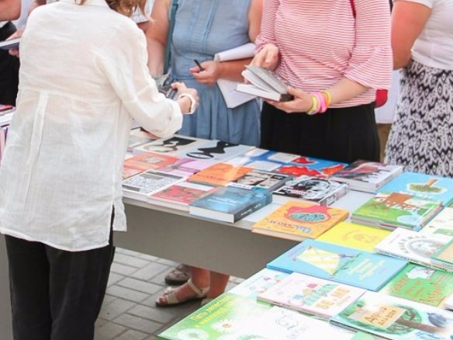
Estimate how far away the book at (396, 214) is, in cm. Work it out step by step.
Opposite edges: (350, 218), (442, 205)
Physical size ≈ 27.4 cm
Size in pixels = √((442 − 350)² + (218 − 205)²) = 93 px
Focal length ≈ 770 px
Depth = focal length × physical size ÷ size in pixels = 770 × 27.4 ÷ 93 = 226.9 cm
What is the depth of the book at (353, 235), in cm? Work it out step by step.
Opposite edges: (316, 240), (391, 232)
Physical size ≈ 20.8 cm
Size in pixels = √((391 − 316)² + (240 − 232)²) = 75 px
Depth = focal length × physical size ÷ size in pixels = 770 × 20.8 ÷ 75 = 213.5 cm
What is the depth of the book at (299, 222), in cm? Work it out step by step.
Opposite edges: (251, 230), (349, 212)
Physical size ≈ 29.2 cm
Size in pixels = √((349 − 251)² + (230 − 212)²) = 100 px
Depth = focal length × physical size ÷ size in pixels = 770 × 29.2 ÷ 100 = 224.8 cm
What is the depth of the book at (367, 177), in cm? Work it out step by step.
Opposite edges: (331, 178), (403, 170)
Physical size ≈ 24.1 cm
Size in pixels = √((403 − 331)² + (178 − 170)²) = 72 px
Depth = focal length × physical size ÷ size in pixels = 770 × 24.1 ÷ 72 = 257.7 cm
